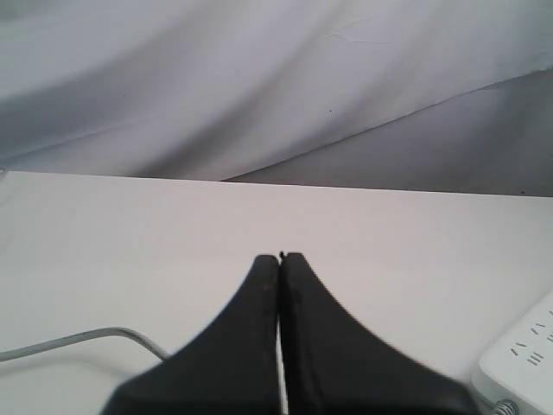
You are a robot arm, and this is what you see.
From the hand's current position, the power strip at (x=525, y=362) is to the right.
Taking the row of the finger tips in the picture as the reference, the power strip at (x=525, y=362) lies below it.
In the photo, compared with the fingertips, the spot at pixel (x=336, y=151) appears higher.
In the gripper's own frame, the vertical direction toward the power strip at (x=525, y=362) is down.
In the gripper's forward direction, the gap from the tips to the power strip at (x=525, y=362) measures 7 in.
